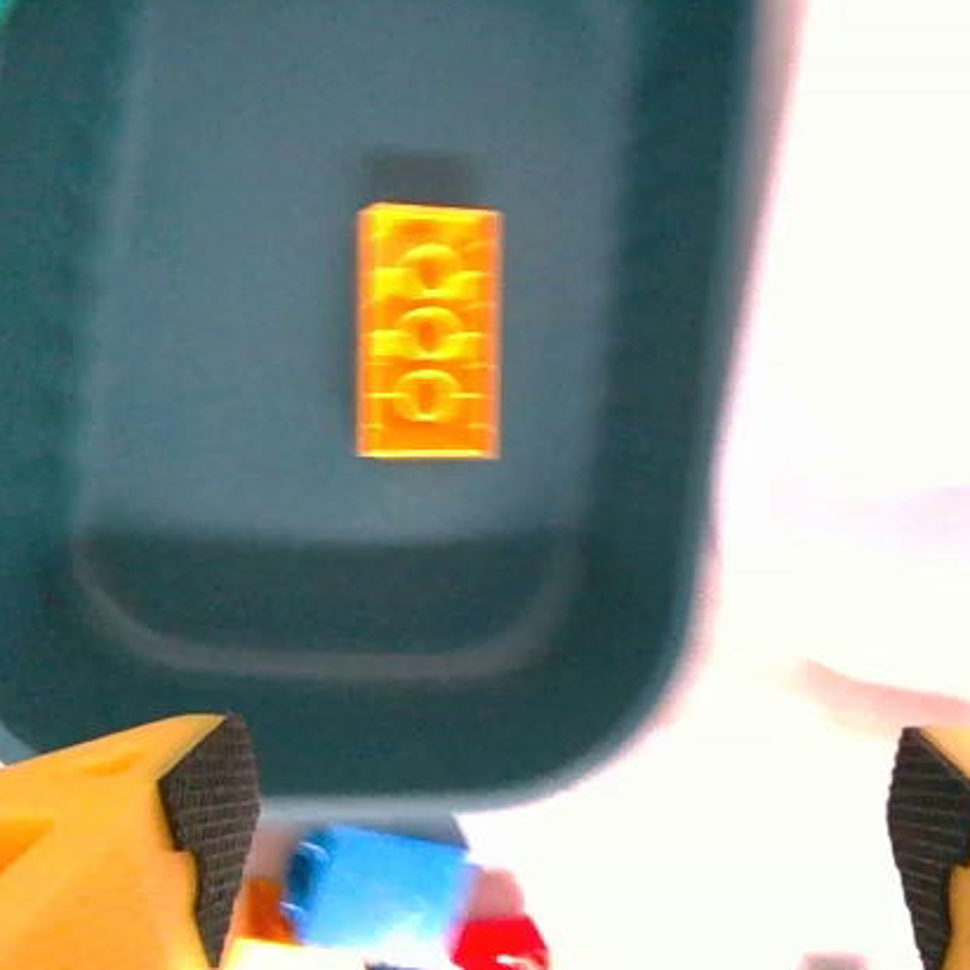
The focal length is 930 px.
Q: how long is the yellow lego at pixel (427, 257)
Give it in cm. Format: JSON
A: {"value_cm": 6.4}
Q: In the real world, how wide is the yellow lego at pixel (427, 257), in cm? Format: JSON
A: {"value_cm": 3.5}
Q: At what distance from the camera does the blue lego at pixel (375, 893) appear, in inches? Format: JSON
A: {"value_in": 9.1}
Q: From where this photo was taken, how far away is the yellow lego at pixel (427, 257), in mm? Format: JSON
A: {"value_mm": 238}
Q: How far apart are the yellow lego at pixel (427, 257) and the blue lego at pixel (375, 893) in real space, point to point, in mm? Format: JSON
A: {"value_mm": 161}
